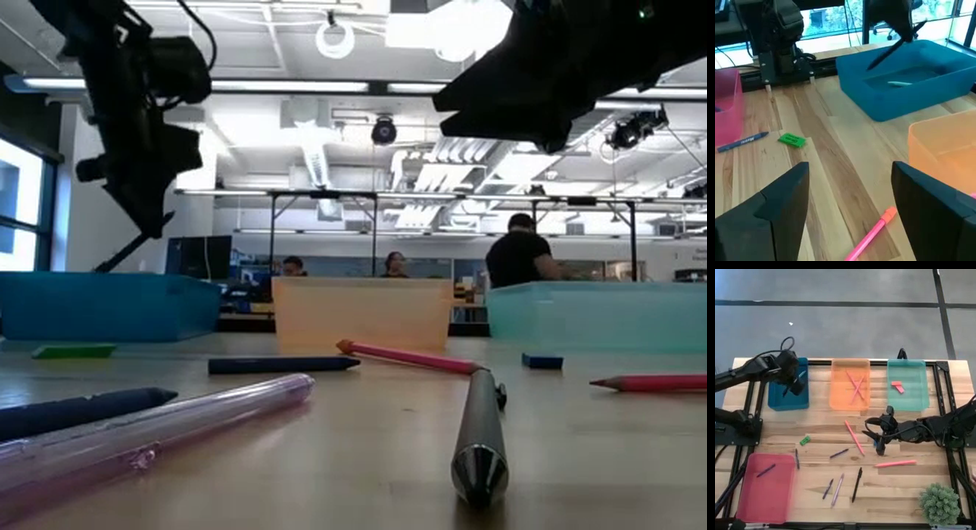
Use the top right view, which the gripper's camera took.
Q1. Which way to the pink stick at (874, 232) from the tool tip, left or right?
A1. right

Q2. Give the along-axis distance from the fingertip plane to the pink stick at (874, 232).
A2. 0.111 meters

